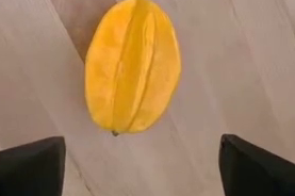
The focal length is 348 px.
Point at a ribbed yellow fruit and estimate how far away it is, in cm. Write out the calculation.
Pixel: (132, 66)
Opposite edges: (84, 66), (181, 66)
Span in pixels = 181 - 84 = 97 px
Physical span ≈ 7.2 cm
Depth = focal length * physical span / span in pixels = 348 * 7.2 / 97 = 25.8 cm
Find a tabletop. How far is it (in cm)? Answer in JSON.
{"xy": [272, 36], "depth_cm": 31.9}
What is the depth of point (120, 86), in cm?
24.3
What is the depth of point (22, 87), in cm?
28.1
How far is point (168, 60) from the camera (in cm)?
24.9
